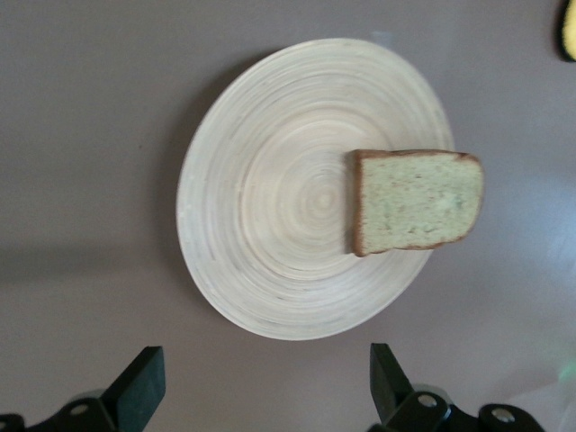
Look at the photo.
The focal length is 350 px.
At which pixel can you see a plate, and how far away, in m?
<262, 206>, 0.345 m
